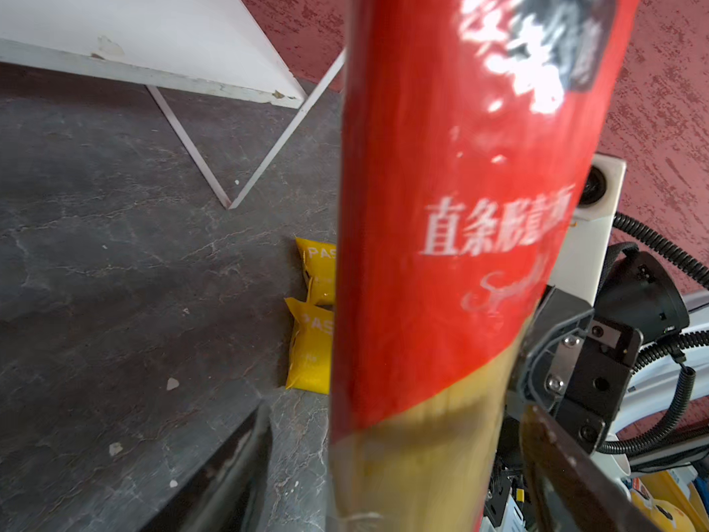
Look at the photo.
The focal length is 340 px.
Query: Please find the distance between the yellow pack at <312, 342> and the gripper's fingertips.
[a] 53.4 centimeters [b] 13.6 centimeters [c] 26.9 centimeters [d] 6.8 centimeters
Result: [c] 26.9 centimeters
